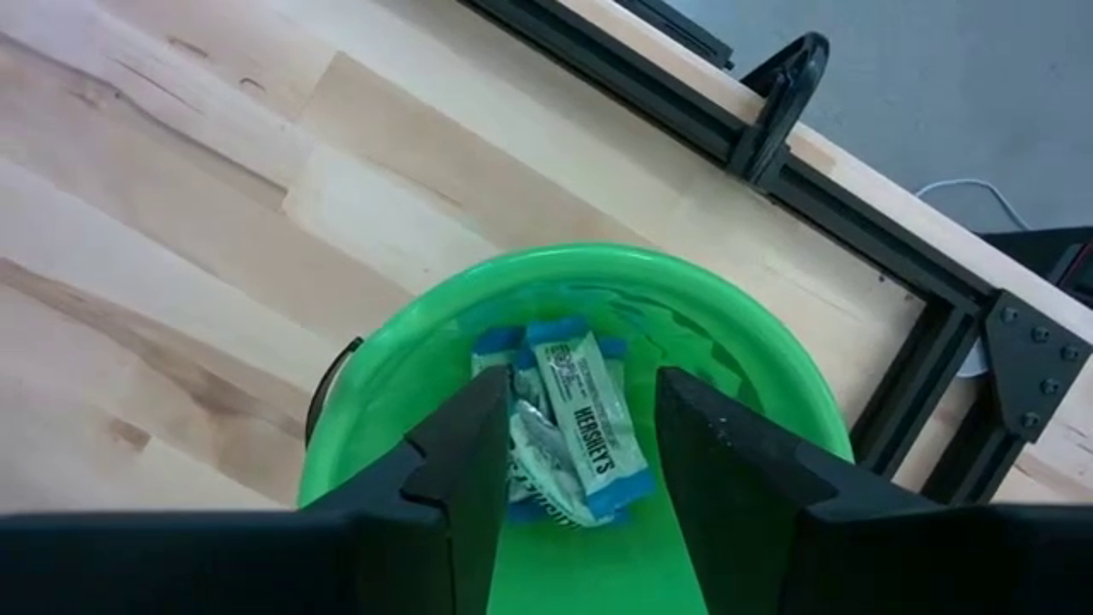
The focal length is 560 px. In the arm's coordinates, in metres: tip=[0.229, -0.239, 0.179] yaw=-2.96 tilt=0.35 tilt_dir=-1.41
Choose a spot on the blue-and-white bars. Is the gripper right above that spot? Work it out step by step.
Blue-and-white bars: pixel (579, 448)
Where the gripper would land: (564, 340)
Error right in the image ~ 0.007 m
Error up in the image ~ -0.049 m
Image right, in the arm's axes = (cos(yaw), sin(yaw)) = (cos(-2.96), sin(-2.96)) = (-0.984, -0.181)
Image up, in the arm's axes = (-sin(yaw), cos(yaw)) = (0.181, -0.984)
Move = error right * image right + error up * image up = 0.007 * (-0.984, -0.181) + (-0.049) * (0.181, -0.984) = (-0.016, 0.047) m
Target = tip + move = (0.229, -0.239) + (-0.016, 0.047) = (0.213, -0.192) m
Length of the move = sqrt((-0.016)**2 + 0.047**2) = 0.050 m
Lined up (within 0.02 m)? 0.050 >= 0.02, so no
